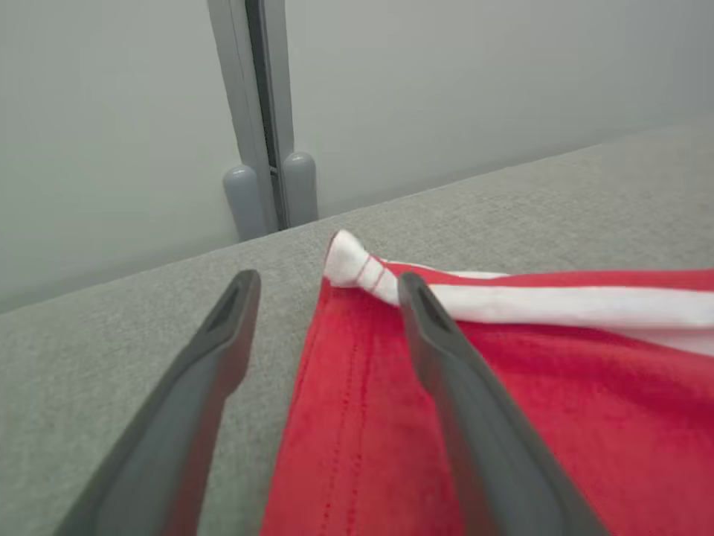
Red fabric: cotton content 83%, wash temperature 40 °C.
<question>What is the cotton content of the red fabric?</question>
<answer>83%</answer>
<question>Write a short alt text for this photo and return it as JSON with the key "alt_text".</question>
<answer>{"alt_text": "Gripper fingers near the corner of a red and white cloth on a grey surface"}</answer>
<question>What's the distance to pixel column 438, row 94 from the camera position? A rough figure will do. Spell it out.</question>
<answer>forty-three centimetres</answer>
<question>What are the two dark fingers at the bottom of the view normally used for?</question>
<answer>Gripping and picking up objects</answer>
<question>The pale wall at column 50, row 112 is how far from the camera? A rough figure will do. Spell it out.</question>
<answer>twenty-eight centimetres</answer>
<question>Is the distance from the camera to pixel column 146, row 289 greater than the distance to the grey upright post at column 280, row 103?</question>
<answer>no</answer>
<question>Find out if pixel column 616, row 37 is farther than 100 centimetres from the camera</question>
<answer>no</answer>
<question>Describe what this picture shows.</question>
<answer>Two dark gripper fingers reach toward a piece of red fabric with white trim lying on a grey surface, with pale panels behind it.</answer>
